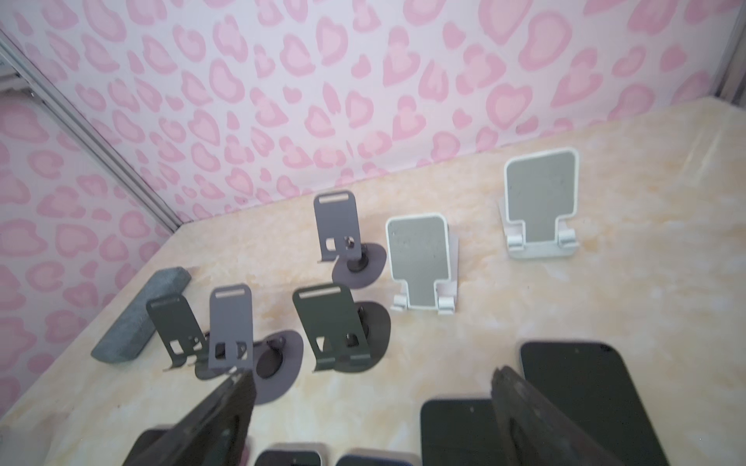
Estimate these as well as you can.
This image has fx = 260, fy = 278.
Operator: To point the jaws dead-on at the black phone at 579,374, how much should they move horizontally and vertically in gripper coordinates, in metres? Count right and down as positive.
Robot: [0.165, 0.097]
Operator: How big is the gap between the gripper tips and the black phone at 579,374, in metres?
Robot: 0.205
